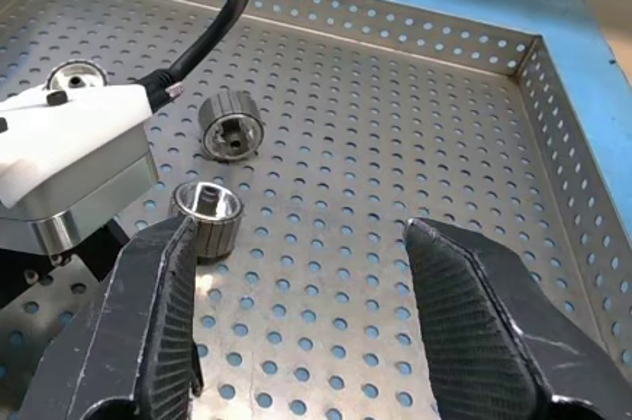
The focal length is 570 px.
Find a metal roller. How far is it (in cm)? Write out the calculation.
Location: (206, 202)
Endpoints: (190, 182), (232, 249)
Span in the image = sqrt((232 - 190)^2 + (249 - 182)^2) = 79 px
Real span ≈ 3.9 cm
Depth = focal length * real span / span in the image = 570 * 3.9 / 79 = 28.1 cm
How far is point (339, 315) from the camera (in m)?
0.254
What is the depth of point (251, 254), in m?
0.273
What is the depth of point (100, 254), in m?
0.206
